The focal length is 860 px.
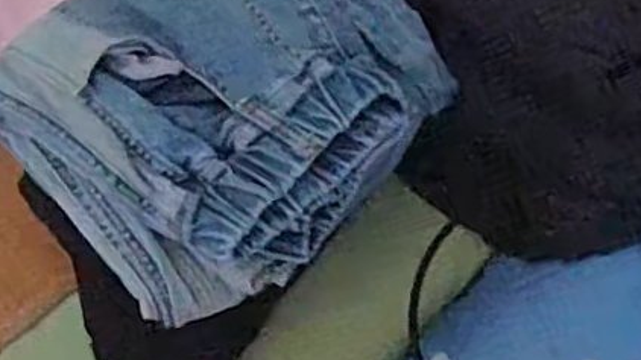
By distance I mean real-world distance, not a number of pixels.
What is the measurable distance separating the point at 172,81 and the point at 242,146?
6.1cm

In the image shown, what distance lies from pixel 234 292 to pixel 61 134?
0.447 ft

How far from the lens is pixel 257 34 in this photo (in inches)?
20.63

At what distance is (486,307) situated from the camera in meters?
0.610

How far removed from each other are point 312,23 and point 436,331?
0.743 ft

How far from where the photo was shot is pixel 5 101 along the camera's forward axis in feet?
1.655

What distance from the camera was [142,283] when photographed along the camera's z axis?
0.489 meters

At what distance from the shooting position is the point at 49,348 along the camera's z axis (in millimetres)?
563

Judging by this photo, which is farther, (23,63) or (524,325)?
(524,325)

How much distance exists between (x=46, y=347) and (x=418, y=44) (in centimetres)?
31.5

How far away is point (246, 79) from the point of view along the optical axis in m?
0.506

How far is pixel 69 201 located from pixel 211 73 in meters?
0.117

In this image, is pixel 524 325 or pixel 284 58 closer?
pixel 284 58

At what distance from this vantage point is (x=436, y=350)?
592mm

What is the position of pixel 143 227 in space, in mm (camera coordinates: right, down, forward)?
(-101, 27, 484)

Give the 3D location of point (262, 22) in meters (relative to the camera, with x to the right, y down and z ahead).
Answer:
(-0.036, -0.097, 0.528)

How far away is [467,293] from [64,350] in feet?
0.921

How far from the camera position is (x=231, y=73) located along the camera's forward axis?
0.508 m

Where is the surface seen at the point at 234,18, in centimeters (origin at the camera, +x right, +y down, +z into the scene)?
(-5.3, -10.0, 52.9)

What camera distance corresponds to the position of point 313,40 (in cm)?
53.0
